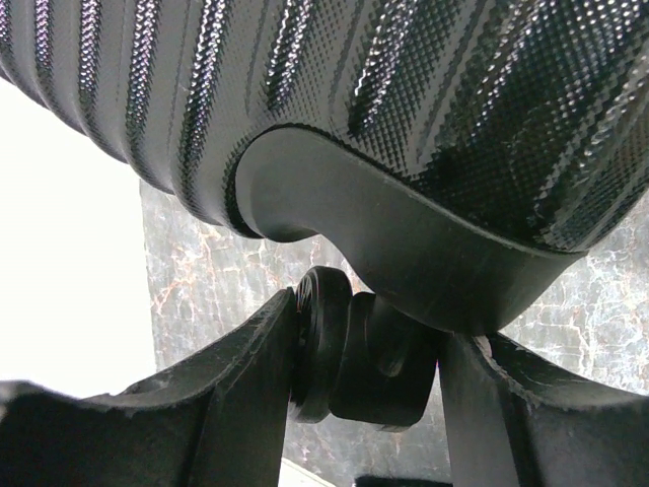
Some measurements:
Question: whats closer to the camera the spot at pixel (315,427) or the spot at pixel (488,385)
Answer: The nearer one is the spot at pixel (488,385).

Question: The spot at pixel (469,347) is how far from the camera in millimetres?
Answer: About 91 mm from the camera.

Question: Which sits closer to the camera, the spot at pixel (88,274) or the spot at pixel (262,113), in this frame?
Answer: It looks like the spot at pixel (262,113) is nearer.

